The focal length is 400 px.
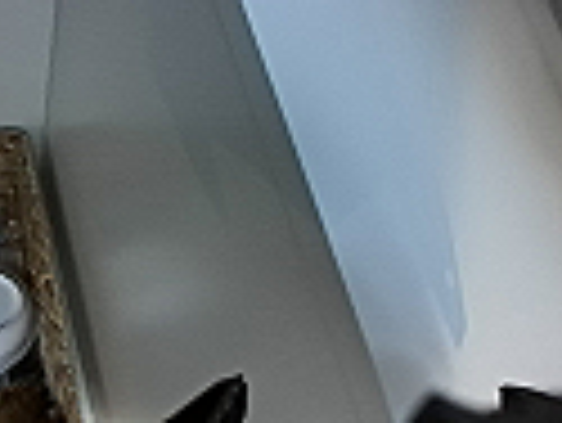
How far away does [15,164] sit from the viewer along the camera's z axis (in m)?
0.647

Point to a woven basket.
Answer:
(20, 204)

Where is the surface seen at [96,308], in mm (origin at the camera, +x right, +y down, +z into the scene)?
(-227, 119, 501)

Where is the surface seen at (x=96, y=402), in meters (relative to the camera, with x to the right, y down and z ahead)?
(-0.241, 0.250, 0.528)

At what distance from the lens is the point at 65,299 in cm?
55.8

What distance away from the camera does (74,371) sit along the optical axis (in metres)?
0.519

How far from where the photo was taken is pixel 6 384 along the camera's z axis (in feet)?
1.941

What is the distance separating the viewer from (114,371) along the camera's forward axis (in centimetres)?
46.4

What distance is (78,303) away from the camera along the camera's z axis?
0.566 meters

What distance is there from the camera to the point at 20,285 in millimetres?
619

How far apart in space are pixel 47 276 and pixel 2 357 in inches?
5.61

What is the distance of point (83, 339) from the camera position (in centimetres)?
56.1
